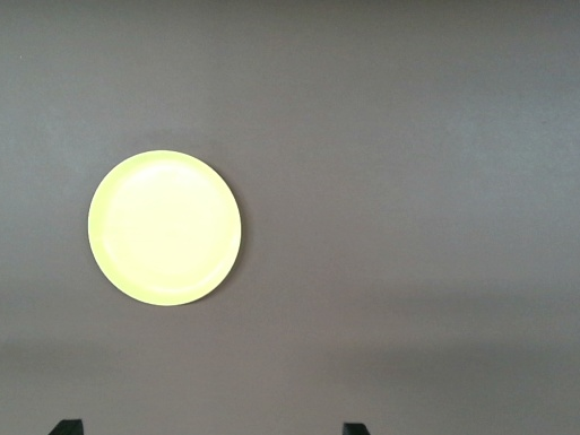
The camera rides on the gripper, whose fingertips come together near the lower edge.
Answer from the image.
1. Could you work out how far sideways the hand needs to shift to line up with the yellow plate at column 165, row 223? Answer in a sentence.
In the left-right direction, the yellow plate at column 165, row 223 is displaced from the claw by 85 mm left.
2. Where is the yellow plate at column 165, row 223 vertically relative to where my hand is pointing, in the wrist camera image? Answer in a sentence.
In the gripper frame, the vertical correction needed to align with the yellow plate at column 165, row 223 is 77 mm up.
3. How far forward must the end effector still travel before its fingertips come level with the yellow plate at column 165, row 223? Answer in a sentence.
The forward distance from the fingertips along the gripper's axis to the yellow plate at column 165, row 223 is 383 mm.
